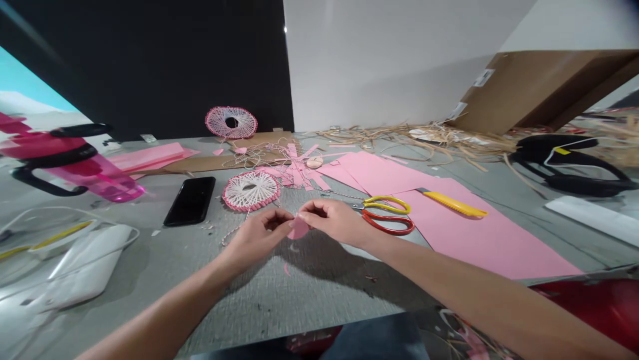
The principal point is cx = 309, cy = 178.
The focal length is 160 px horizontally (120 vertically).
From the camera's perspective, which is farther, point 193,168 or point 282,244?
point 193,168

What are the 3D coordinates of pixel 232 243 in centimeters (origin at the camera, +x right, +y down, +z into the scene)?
(-10.2, 11.4, 21.0)

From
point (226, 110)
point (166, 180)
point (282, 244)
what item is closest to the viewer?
point (282, 244)

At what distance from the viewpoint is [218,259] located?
0.654 feet

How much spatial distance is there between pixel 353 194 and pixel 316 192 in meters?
0.096

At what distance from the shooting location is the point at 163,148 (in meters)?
0.661

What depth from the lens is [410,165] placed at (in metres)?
0.538

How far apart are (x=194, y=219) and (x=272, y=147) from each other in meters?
0.421

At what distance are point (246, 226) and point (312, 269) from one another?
14.9cm

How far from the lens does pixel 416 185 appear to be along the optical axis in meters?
0.443

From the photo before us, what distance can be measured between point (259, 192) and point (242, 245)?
20.6 cm

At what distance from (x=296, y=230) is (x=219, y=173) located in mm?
384

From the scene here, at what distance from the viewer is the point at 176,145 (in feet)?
2.221

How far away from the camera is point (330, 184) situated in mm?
451

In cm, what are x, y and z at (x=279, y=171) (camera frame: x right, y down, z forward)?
(-9.3, -3.4, 50.1)

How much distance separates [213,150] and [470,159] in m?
0.975

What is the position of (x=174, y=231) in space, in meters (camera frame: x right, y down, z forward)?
(-0.283, 0.145, 0.333)

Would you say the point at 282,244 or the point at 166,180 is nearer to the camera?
the point at 282,244

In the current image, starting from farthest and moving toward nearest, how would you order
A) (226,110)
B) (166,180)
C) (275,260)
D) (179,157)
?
(226,110)
(179,157)
(166,180)
(275,260)

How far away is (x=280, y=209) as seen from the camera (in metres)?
0.266

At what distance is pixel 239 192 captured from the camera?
400 millimetres

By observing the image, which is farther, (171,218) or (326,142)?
(326,142)

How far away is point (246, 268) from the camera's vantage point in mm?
199
